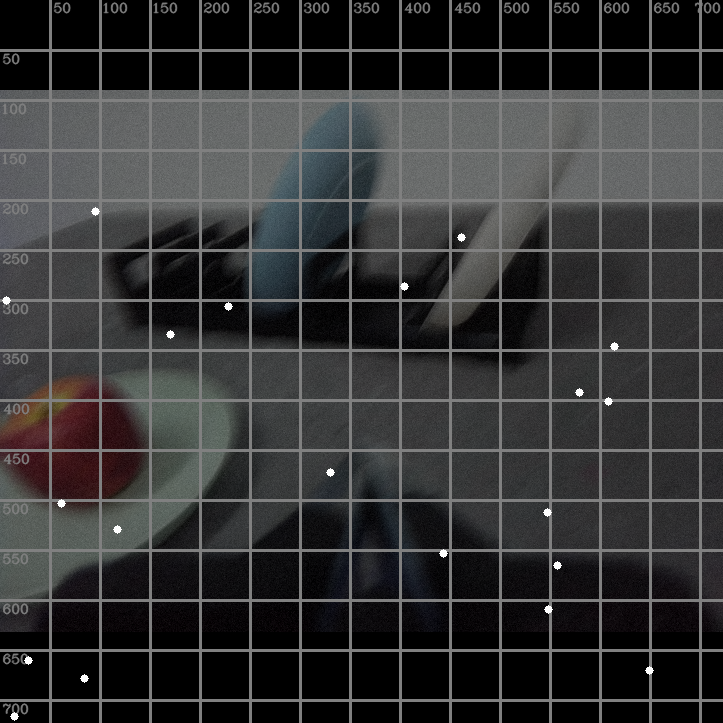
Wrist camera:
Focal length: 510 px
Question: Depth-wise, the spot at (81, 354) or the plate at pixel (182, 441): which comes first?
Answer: the plate at pixel (182, 441)

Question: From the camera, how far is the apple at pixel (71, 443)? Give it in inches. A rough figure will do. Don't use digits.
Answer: eleven inches

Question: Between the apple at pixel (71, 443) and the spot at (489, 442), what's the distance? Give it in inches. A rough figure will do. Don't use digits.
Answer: ten inches

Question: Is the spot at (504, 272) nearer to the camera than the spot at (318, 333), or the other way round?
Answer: the spot at (504, 272)

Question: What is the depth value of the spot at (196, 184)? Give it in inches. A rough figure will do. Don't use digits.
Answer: thirty-five inches

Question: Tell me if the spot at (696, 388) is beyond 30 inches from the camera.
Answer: no

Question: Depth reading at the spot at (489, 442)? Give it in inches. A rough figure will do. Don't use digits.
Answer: thirteen inches

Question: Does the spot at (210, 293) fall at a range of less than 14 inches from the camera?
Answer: no

